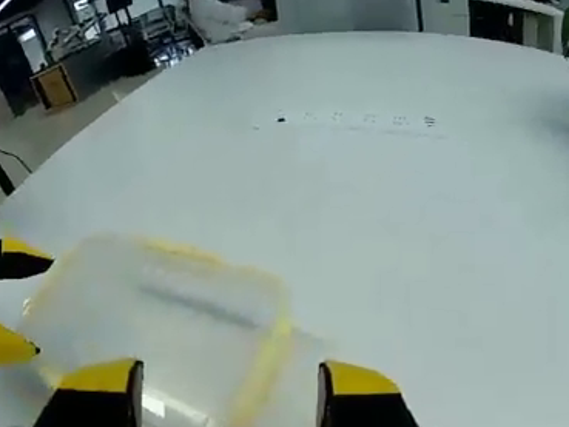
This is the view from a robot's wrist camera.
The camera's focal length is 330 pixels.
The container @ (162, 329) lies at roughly 23 cm from the camera.
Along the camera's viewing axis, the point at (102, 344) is 22 cm out.
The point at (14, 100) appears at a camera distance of 408 cm.
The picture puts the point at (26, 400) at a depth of 17 cm.
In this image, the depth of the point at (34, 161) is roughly 241 cm.
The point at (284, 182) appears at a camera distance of 34 cm.
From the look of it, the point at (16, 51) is 379 cm from the camera.
